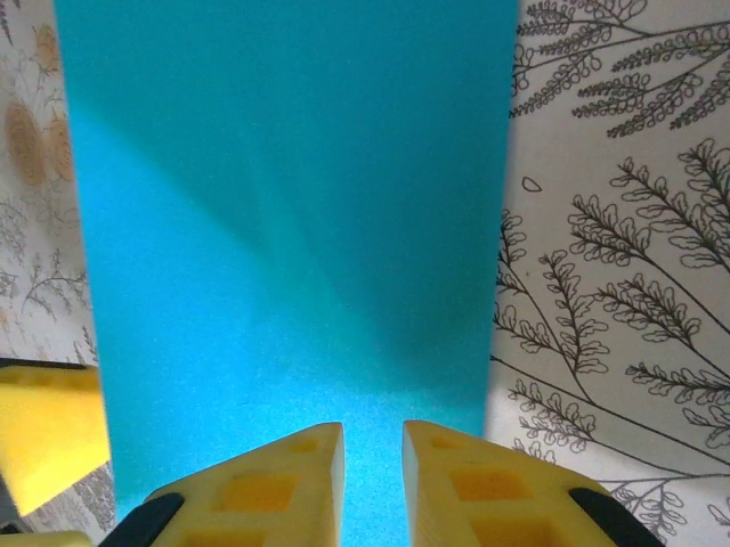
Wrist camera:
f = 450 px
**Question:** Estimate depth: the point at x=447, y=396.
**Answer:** 0.106 m.

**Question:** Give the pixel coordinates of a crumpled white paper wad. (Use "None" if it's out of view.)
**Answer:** None

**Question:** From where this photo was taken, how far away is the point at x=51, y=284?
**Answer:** 0.236 m.

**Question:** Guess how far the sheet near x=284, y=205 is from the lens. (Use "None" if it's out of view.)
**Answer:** 0.102 m.

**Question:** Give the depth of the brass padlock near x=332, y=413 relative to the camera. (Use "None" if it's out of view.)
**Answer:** None

